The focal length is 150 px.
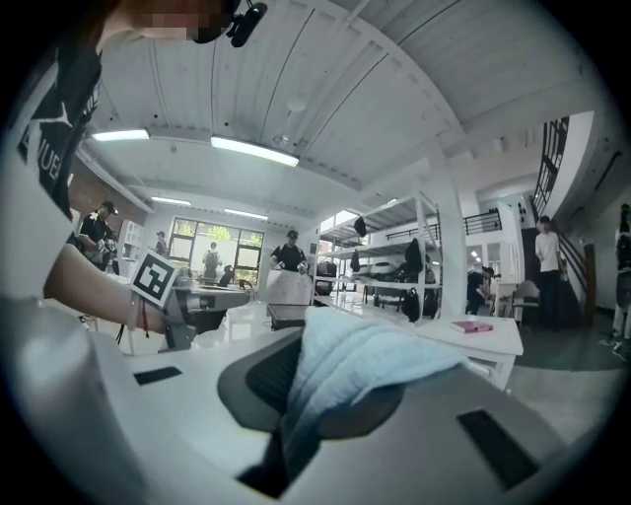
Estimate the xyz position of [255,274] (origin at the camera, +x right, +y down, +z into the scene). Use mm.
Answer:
(-2237, 743, 5093)

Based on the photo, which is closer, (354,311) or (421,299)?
(421,299)

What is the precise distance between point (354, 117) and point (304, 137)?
0.735 m

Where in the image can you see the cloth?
(365, 366)

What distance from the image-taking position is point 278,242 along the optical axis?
5.479 m

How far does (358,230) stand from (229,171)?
8.834ft

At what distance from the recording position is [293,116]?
4.714 feet

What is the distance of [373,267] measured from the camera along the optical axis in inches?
68.89

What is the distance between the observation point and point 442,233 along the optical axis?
1.317 meters

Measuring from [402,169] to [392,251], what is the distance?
4.131ft

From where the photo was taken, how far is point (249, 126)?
5.048 feet

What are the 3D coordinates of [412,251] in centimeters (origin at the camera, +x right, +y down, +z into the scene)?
(80.0, -2.6, 113.1)

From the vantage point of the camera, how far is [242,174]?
8.432 feet

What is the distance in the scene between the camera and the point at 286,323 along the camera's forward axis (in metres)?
1.176

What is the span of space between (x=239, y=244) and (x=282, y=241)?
158.9 centimetres

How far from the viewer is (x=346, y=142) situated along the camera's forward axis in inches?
71.20

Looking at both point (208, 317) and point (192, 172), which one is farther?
point (192, 172)

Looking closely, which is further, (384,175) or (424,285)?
(384,175)
